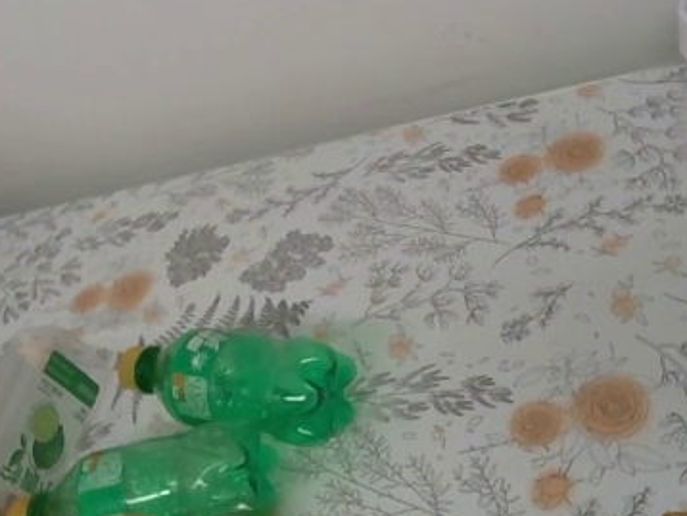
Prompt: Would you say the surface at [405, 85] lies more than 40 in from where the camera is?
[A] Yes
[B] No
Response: [B]

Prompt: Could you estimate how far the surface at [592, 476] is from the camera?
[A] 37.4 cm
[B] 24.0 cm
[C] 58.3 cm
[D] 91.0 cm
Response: [A]

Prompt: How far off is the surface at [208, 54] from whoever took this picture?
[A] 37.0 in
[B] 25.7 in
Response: [B]

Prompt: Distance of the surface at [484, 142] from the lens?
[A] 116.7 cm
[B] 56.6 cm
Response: [B]

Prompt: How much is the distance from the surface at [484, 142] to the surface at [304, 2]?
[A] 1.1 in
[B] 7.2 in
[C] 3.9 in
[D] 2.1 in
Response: [B]

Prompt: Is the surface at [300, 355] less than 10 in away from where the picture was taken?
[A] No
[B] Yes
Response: [A]

